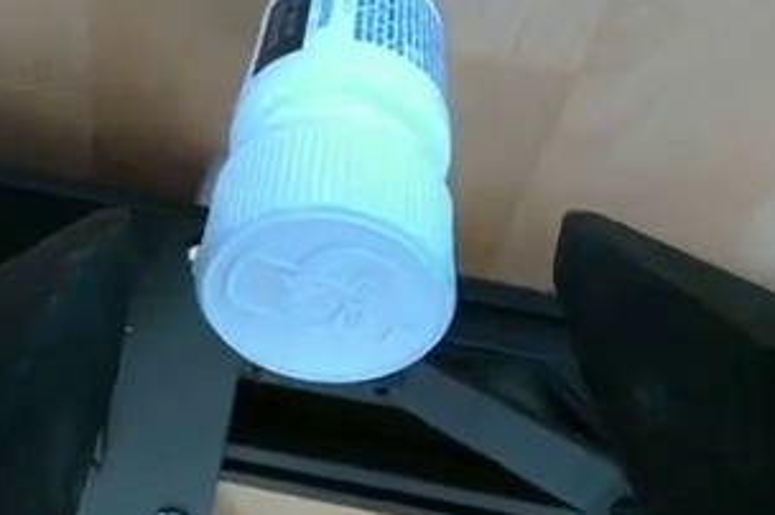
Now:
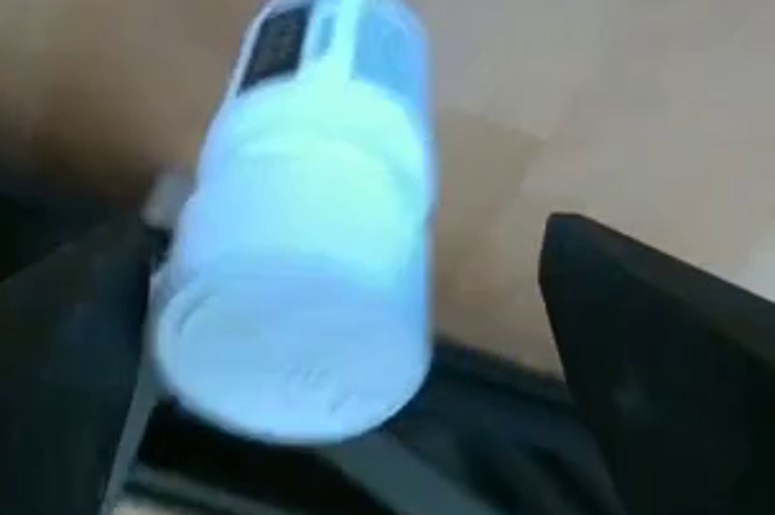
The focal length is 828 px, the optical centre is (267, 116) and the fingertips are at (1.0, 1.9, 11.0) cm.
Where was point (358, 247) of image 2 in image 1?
[369, 193]
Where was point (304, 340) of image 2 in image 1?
[336, 287]
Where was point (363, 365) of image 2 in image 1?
[392, 303]
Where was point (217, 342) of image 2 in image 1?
[257, 299]
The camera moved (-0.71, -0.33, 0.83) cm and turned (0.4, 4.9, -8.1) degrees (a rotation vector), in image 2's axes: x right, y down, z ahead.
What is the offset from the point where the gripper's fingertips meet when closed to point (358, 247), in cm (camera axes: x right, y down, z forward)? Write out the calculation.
In image 1: (369, 193)
Lens distortion: small
With the camera's turn undone = (369, 193) rotated by (-0.4, -4.9, 8.1) degrees = (286, 207)
Parallax in x = 286 - 358 = -72 px
Pixels from centre = 286 - 267 = 19 px
Depth = (focal length · move right - pixels from centre · move ahead) / parallax = (828 · (-0.71) - 19 · 0.83) / (-72) = (-587.88 - 15.77) / (-72) = -603.65 / (-72) = 8.4 cm
Right of the camera = (x - centre x) · depth / focal length = (358 - 267) · 8.4 / 828 = 0.9 cm
Down from the camera = (y - centre y) · depth / focal length = (247 - 116) · 8.4 / 828 = 1.3 cm
From the fingertips = (right, down, depth) - fingertips = (0.9, 1.3, 8.4) - (1.0, 1.9, 11.0) = (-0.1, -0.6, -2.6) cm
If I closed now, would that point be between the fingertips? maybe
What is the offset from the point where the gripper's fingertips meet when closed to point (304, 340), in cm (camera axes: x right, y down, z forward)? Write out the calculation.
In image 1: (336, 287)
Lens distortion: small
With the camera's turn undone = (336, 287) rotated by (-0.4, -4.9, 8.1) degrees = (240, 296)
Parallax in x = 240 - 304 = -64 px
Pixels from centre = 240 - 267 = -27 px
Depth = (focal length · move right - pixels from centre · move ahead) / parallax = (828 · (-0.71) - (-27) · 0.83) / (-64) = (-587.88 - (-22.41)) / (-64) = -565.47 / (-64) = 8.8 cm
Right of the camera = (x - centre x) · depth / focal length = (304 - 267) · 8.8 / 828 = 0.4 cm
Down from the camera = (y - centre y) · depth / focal length = (340 - 116) · 8.8 / 828 = 2.4 cm
From the fingertips = (right, down, depth) - fingertips = (0.4, 2.4, 8.8) - (1.0, 1.9, 11.0) = (-0.6, 0.5, -2.2) cm
If I closed now, would that point be between the fingertips? yes
